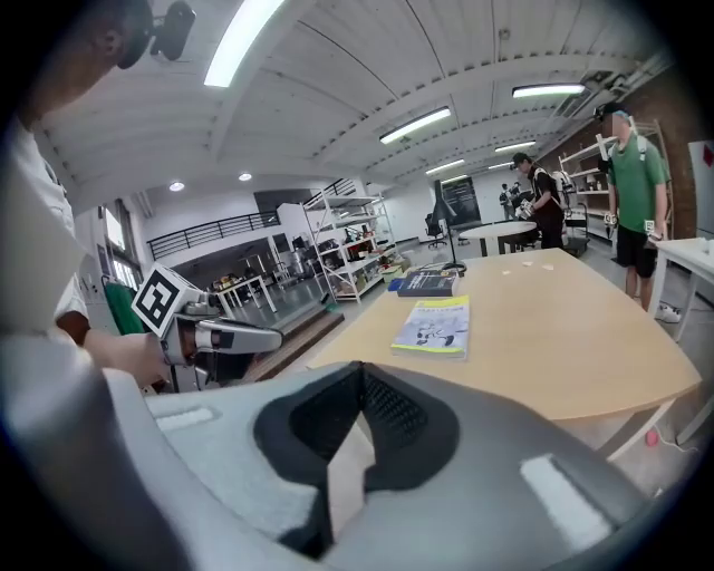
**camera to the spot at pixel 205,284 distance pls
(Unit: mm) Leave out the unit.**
5169

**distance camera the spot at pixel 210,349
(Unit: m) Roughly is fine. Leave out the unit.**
0.14

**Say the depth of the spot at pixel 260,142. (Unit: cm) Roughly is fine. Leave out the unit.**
182

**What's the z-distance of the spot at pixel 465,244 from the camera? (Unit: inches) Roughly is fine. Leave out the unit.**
179

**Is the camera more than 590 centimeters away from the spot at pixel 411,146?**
No.

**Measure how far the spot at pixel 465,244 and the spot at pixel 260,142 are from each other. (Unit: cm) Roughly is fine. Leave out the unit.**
541

